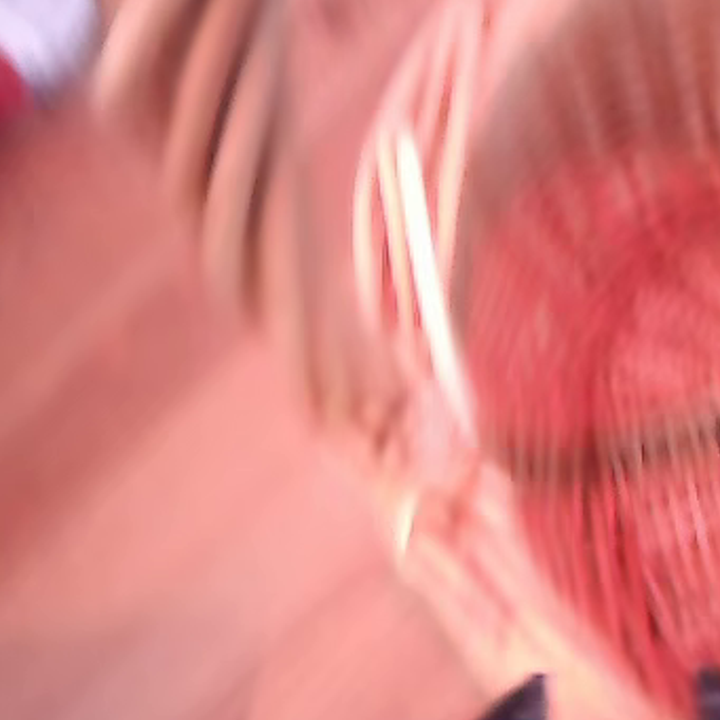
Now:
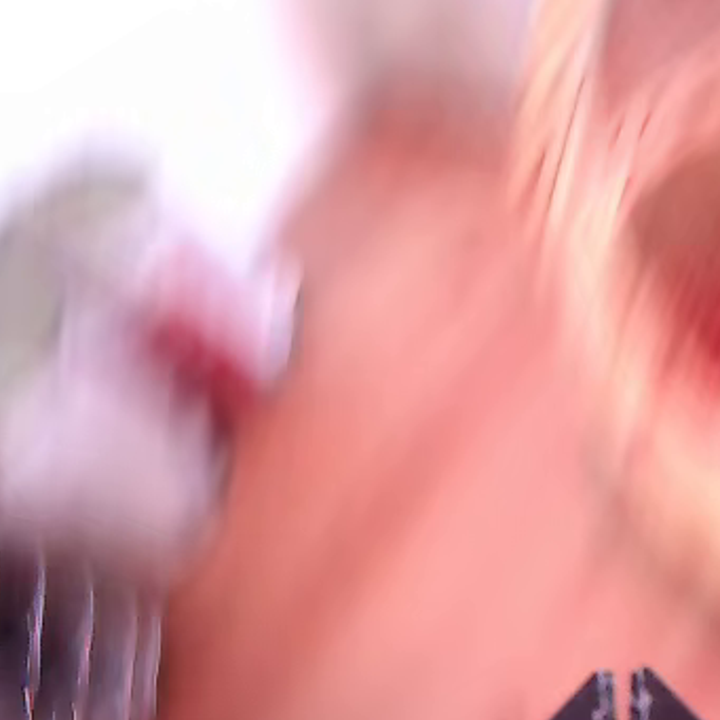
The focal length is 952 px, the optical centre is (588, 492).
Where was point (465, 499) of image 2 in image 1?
[300, 352]
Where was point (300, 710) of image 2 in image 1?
[27, 587]
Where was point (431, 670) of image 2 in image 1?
[200, 586]
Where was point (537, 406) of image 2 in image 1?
hidden
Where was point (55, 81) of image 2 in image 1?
out of view
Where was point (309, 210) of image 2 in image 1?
out of view
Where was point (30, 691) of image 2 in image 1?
out of view
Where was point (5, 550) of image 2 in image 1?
out of view
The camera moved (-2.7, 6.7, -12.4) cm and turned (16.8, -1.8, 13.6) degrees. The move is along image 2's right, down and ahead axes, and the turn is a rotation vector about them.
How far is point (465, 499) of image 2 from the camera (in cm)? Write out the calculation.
Match in image 1: (300, 352)
Lens distortion: small
Corrected for the turn = (300, 352) rotated by (-16.8, 1.8, -13.6) degrees = (338, 699)
Parallax in y = 699 − 499 = 200 px
Pixels from centre = 699 − 492 = 207 px
Depth = (focal length × move down − pixels from centre × move ahead) / parallax = (952 × 6.7 − 207 × (-12.4)) / 200 = (6378.4 − (-2566.8)) / 200 = 8945.2 / 200 = 44.7 cm
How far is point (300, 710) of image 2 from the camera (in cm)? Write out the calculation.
Match in image 1: (27, 587)
Lens distortion: small
Corrected for the turn = (27, 587) rotated by (-16.8, 1.8, -13.6) degrees = (89, 1021)
Parallax in y = 1021 − 710 = 311 px
Pixels from centre = 1021 − 492 = 529 px
Depth = (focal length × move down − pixels from centre × move ahead) / parallax = (952 × 6.7 − 529 × (-12.4)) / 311 = (6378.4 − (-6559.6)) / 311 = 12938 / 311 = 41.6 cm
